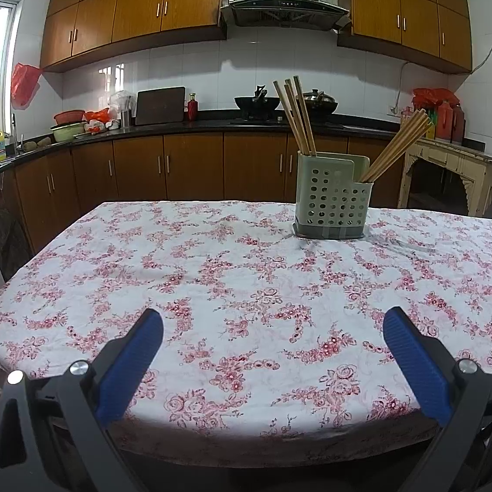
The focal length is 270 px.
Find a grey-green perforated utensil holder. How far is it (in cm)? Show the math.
Position in the image: (331, 201)
Edges: (296, 194), (369, 198)
Span in the image = √((369 - 296)² + (198 - 194)²) = 73 px
Actual span ≈ 12.9 cm
Distance from the camera = focal length · actual span / span in the image = 270 · 12.9 / 73 = 47.7 cm
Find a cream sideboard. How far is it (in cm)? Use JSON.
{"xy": [486, 176], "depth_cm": 82.6}
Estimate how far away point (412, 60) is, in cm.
170.0
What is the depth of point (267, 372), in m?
0.220
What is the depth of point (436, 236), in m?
0.514
